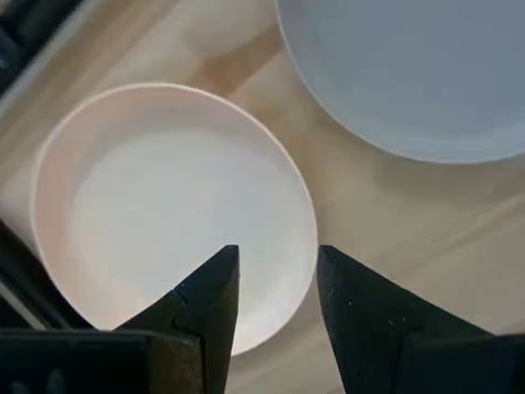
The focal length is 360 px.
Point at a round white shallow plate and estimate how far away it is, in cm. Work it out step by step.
Location: (168, 181)
Opposite edges: (34, 187), (316, 240)
Apparent size = √((316 − 34)² + (240 − 187)²) = 287 px
Physical size ≈ 19.3 cm
Depth = focal length × physical size ÷ apparent size = 360 × 19.3 ÷ 287 = 24.2 cm
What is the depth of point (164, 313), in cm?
6.4
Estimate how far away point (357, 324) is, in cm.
7.6
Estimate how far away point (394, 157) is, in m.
0.206
